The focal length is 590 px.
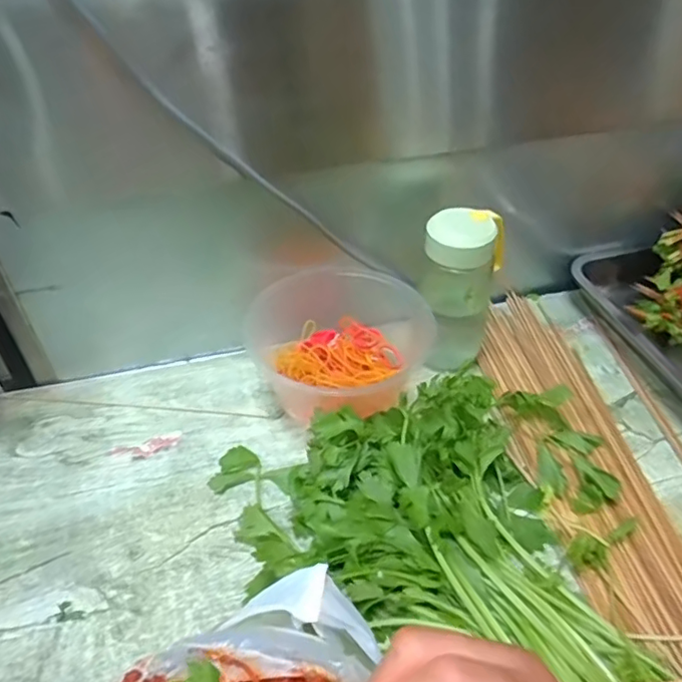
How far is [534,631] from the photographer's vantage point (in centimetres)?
38.9

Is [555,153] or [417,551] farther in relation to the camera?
[555,153]

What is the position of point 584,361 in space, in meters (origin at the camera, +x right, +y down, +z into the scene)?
(0.259, 0.022, 0.622)

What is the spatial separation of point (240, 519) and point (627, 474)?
0.336m

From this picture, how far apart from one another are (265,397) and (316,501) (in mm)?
146

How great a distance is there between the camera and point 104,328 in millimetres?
619

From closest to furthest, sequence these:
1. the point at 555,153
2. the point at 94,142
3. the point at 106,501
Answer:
the point at 106,501, the point at 94,142, the point at 555,153

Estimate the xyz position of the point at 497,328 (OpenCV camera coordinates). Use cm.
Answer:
(17.6, -1.4, 65.6)

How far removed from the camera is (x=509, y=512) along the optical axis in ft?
1.589

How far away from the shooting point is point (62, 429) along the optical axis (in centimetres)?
55.2

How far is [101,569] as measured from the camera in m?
0.451

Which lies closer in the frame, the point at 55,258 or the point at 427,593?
the point at 427,593

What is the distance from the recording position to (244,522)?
477mm

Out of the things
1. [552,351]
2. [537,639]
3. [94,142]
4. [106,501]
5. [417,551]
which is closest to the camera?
[537,639]

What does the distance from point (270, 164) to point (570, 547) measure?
2.427ft

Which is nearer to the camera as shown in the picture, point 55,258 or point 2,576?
point 2,576

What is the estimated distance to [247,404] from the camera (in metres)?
0.578

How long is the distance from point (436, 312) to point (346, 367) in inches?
4.34

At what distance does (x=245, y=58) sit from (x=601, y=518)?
780 millimetres

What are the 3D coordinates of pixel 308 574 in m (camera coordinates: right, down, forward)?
(-0.021, 0.147, 0.369)

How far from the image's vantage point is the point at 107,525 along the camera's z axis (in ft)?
1.573

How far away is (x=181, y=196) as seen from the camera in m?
0.593

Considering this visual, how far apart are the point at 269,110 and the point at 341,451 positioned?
25.23 inches
